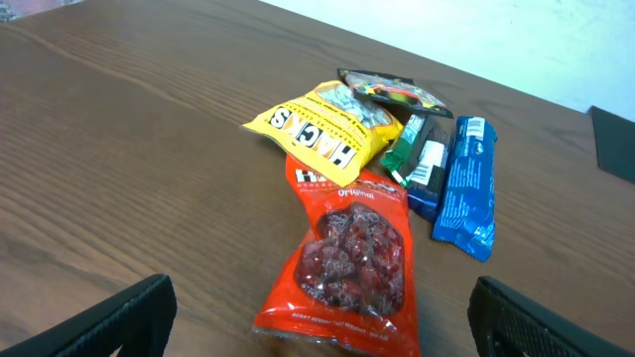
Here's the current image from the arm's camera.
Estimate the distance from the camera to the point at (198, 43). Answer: 17.9 in
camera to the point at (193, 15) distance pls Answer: 20.2 in
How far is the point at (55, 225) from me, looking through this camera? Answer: 9.2 in
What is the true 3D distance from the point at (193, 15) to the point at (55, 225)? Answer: 16.1 in
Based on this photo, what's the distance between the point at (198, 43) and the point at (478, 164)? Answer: 15.7 in
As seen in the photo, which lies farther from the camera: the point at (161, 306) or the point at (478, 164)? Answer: the point at (478, 164)
